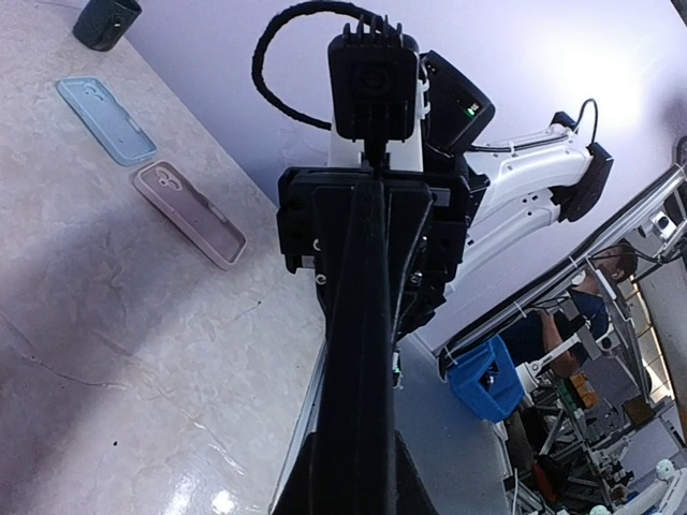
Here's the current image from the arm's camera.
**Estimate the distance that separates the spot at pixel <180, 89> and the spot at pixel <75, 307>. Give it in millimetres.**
Looks like 577 mm.

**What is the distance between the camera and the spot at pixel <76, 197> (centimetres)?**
About 28.0 cm.

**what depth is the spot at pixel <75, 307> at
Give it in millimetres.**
About 224 mm.

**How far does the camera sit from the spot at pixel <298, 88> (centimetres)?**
Roughly 63.0 cm from the viewpoint.

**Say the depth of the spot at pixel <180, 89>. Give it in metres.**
Looks like 0.650 m.

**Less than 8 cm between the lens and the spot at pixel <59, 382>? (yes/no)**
No

